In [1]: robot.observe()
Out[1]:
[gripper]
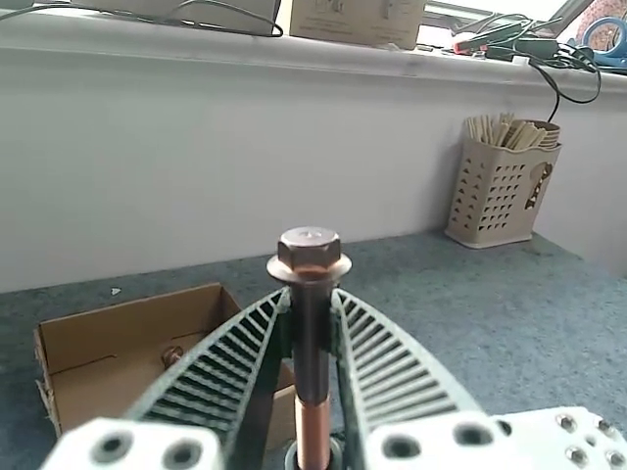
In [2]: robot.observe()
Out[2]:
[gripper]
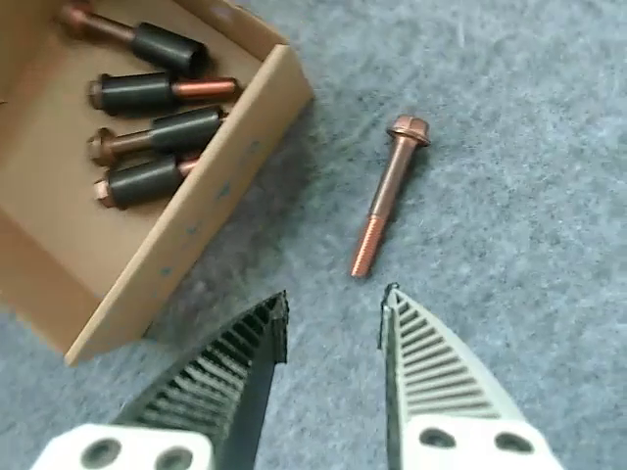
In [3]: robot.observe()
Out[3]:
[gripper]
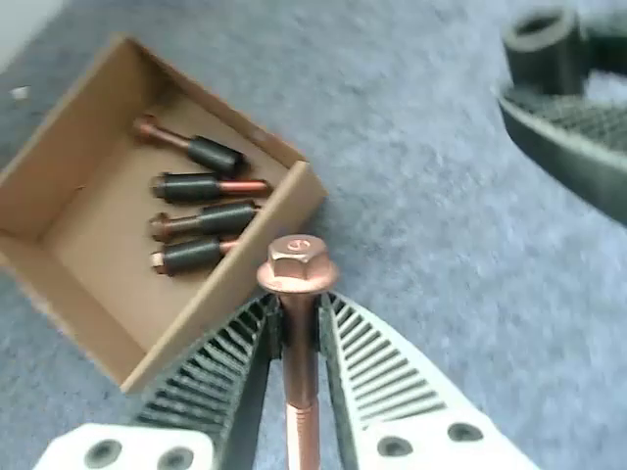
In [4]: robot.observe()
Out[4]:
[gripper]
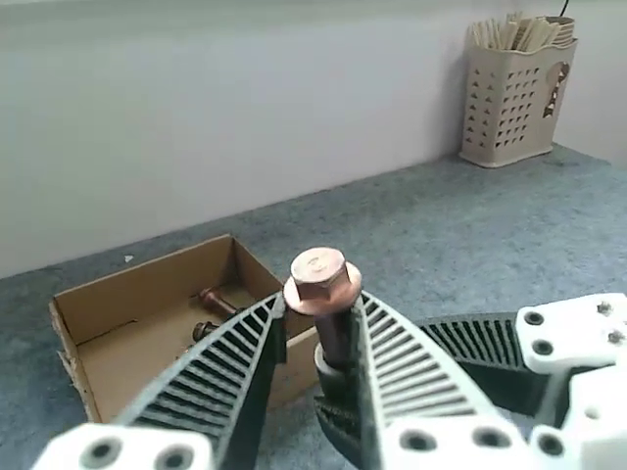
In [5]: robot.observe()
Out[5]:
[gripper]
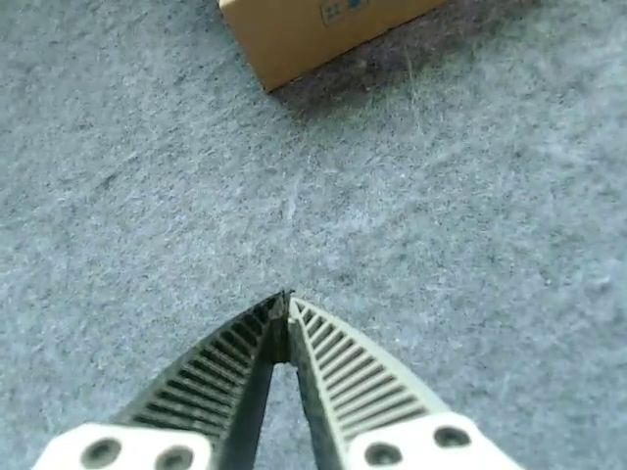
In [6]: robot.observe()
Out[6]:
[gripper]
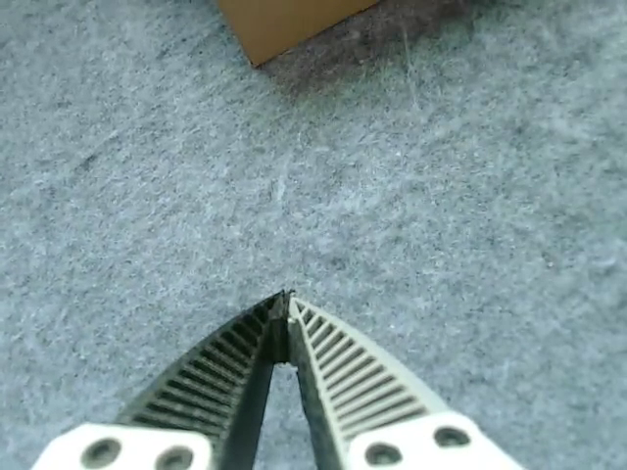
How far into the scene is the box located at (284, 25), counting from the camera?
~169 millimeters
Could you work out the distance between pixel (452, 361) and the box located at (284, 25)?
~134 millimeters
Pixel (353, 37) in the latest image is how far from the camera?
~176 millimeters
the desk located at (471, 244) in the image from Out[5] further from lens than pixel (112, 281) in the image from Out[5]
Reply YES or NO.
NO
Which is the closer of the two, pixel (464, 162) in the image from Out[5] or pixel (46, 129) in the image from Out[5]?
Pixel (464, 162) in the image from Out[5]
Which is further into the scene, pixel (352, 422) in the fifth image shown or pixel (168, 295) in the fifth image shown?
Pixel (168, 295) in the fifth image shown
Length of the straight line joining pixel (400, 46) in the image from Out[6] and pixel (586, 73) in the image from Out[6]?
~65 millimeters
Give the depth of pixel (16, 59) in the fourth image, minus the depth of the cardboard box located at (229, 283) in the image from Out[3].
136 millimeters
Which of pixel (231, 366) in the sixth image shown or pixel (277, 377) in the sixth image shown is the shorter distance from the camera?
Pixel (231, 366) in the sixth image shown
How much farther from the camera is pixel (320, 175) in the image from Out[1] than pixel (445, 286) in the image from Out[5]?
419 millimeters
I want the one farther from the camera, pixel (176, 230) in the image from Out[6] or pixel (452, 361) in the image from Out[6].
Pixel (176, 230) in the image from Out[6]
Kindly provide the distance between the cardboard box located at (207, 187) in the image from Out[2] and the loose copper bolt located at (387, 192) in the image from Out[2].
~78 millimeters
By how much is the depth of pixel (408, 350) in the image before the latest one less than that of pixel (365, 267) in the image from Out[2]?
50 millimeters
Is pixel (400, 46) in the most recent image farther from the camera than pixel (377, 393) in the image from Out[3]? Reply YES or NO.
YES
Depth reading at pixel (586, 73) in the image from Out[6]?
~151 millimeters
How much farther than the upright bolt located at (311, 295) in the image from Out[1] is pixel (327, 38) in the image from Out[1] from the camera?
~421 millimeters
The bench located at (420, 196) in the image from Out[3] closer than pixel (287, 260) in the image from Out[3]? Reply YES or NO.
NO
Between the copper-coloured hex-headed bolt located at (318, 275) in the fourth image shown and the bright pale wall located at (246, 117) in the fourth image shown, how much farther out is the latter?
~387 millimeters
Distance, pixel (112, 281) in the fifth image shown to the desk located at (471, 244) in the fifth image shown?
~144 millimeters
